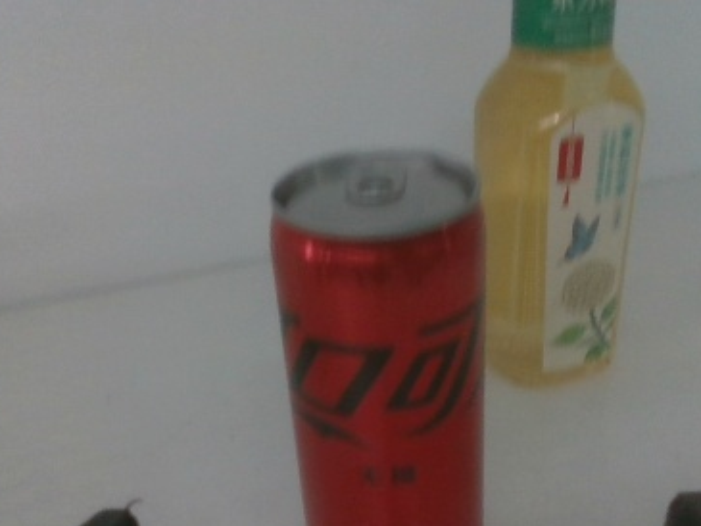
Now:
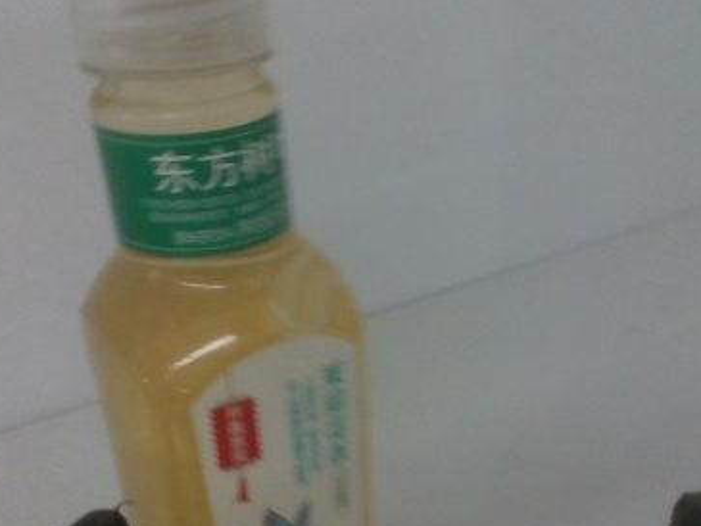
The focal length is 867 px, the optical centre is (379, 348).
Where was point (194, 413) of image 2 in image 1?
[552, 140]
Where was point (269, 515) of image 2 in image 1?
[577, 219]
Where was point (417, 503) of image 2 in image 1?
[637, 297]
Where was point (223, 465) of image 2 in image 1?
[560, 178]
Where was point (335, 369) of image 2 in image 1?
[629, 128]
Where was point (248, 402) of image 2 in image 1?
[580, 138]
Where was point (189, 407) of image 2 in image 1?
[550, 136]
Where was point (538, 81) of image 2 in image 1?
out of view
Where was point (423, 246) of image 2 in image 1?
[643, 148]
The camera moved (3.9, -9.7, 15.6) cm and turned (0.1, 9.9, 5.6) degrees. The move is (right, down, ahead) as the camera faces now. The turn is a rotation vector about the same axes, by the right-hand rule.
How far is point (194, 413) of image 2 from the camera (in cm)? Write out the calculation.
Same point in image 1: (552, 140)
Lens distortion: small
Corrected for the turn = (552, 140) rotated by (-0.1, -9.9, -5.6) degrees = (380, 137)
Disparity in y = 137 − 413 = -276 px
Pixels from centre = 137 − 348 = -211 px
Depth = (focal length × move down − pixels from centre × move ahead) ÷ disparity = (867 × (-9.7) − (-211) × 15.6) ÷ (-276) = (-8409.9 − (-3291.6)) ÷ (-276) = -5118.3 ÷ (-276) = 18.5 cm
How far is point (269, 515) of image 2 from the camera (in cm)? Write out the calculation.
Same point in image 1: (577, 219)
Lens distortion: small
Corrected for the turn = (577, 219) rotated by (-0.1, -9.9, -5.6) degrees = (411, 212)
Disparity in y = 212 − 515 = -303 px
Pixels from centre = 212 − 348 = -136 px
Depth = (focal length × move down − pixels from centre × move ahead) ÷ disparity = (867 × (-9.7) − (-136) × 15.6) ÷ (-303) = (-8409.9 − (-2121.6)) ÷ (-303) = -6288.3 ÷ (-303) = 20.8 cm
